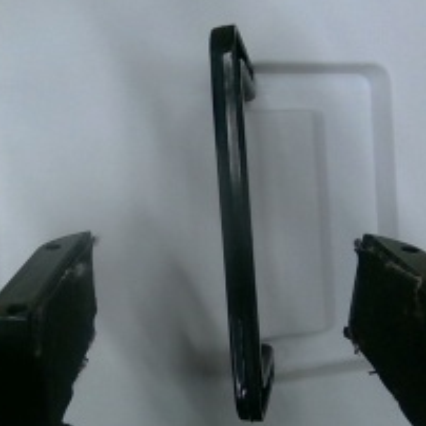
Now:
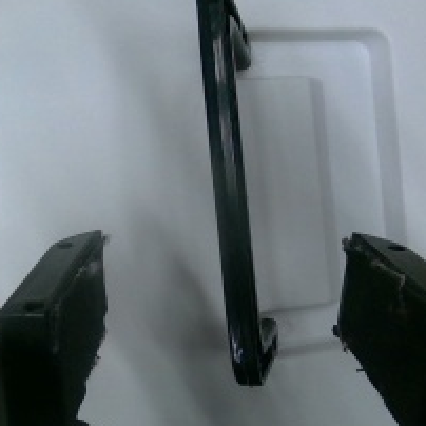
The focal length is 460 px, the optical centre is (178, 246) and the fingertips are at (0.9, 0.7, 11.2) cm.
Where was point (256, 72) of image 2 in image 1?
[260, 104]
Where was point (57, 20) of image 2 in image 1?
[68, 47]
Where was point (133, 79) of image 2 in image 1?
[142, 105]
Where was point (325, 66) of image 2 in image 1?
[327, 97]
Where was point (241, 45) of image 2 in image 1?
[247, 80]
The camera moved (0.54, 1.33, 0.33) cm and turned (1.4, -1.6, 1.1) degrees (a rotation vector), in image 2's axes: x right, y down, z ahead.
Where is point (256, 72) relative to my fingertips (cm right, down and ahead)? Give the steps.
Same point in image 1: (260, 104)
Lens distortion: small
Corrected for the turn = (260, 104) rotated by (-1.4, 1.6, -1.1) degrees = (270, 114)
Shift in y = 114 - 72 = 42 px
Pixels from centre = 114 - 246 = -132 px
Depth = (focal length · move down - pixels from centre · move ahead) / shift = (460 · 1.33 - (-132) · 0.33) / 42 = (611.8 - (-43.56)) / 42 = 655.36 / 42 = 15.6 cm
Right of the camera = (x - centre x) · depth / focal length = (256 - 178) · 15.6 / 460 = 2.6 cm
Down from the camera = (y - centre y) · depth / focal length = (72 - 246) · 15.6 / 460 = -5.9 cm
Offset = (right, down, depth) - fingertips = (2.6, -5.9, 15.6) - (0.9, 0.7, 11.2) = (1.7, -6.6, 4.4) cm
Between the fingers? no
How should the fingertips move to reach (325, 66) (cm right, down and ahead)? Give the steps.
Same point in image 1: (327, 97)
Lens distortion: small
Corrected for the turn = (327, 97) rotated by (-1.4, 1.6, -1.1) degrees = (337, 105)
Shift in y = 105 - 66 = 39 px
Pixels from centre = 105 - 246 = -141 px
Depth = (focal length · move down - pixels from centre · move ahead) / shift = (460 · 1.33 - (-141) · 0.33) / 39 = (611.8 - (-46.53)) / 39 = 658.33 / 39 = 16.9 cm
Right of the camera = (x - centre x) · depth / focal length = (325 - 178) · 16.9 / 460 = 5.4 cm
Down from the camera = (y - centre y) · depth / focal length = (66 - 246) · 16.9 / 460 = -6.6 cm
Offset = (right, down, depth) - fingertips = (5.4, -6.6, 16.9) - (0.9, 0.7, 11.2) = (4.5, -7.3, 5.7) cm
Between the fingers? no
